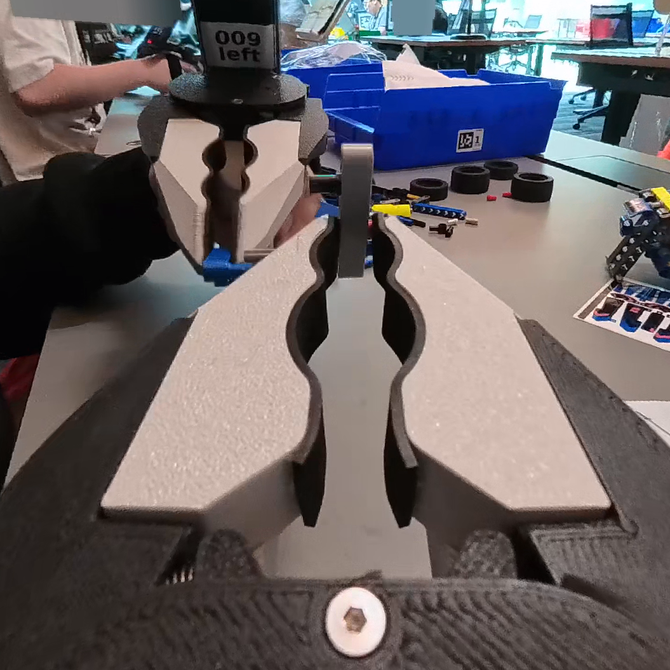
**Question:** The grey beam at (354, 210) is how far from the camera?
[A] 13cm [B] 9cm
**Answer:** [A]

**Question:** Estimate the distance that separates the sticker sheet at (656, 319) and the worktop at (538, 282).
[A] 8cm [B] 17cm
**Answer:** [A]

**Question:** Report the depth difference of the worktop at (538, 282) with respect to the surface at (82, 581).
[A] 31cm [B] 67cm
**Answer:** [A]

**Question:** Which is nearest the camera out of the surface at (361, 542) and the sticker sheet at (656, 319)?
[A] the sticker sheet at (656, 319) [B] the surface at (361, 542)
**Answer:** [B]

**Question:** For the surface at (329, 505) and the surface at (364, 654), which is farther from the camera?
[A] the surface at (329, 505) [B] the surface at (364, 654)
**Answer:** [A]

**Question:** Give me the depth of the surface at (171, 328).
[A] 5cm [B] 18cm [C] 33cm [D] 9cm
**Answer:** [D]

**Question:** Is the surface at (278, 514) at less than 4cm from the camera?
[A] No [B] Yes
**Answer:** [A]

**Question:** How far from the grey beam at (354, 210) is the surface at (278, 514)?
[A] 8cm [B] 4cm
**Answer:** [A]

